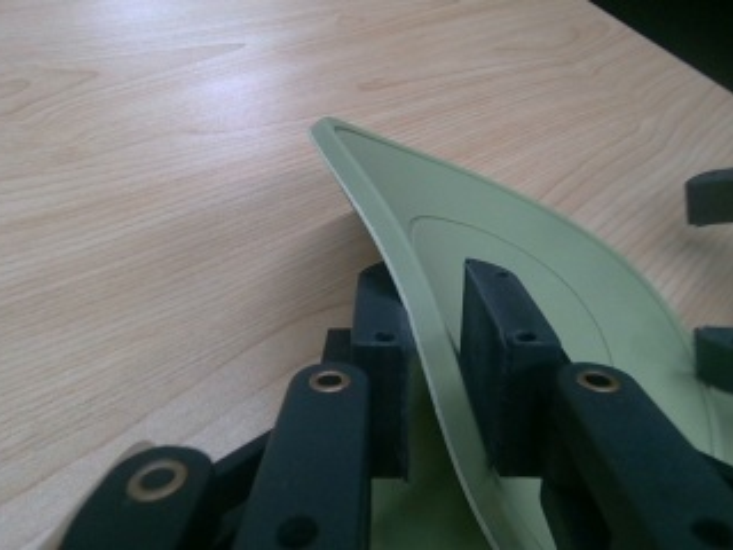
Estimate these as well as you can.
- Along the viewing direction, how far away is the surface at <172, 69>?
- 23 cm
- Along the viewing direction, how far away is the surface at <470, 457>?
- 8 cm
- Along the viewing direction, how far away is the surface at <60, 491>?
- 12 cm
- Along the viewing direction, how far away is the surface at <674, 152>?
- 29 cm
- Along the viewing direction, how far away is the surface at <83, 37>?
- 23 cm
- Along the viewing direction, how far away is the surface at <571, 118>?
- 28 cm
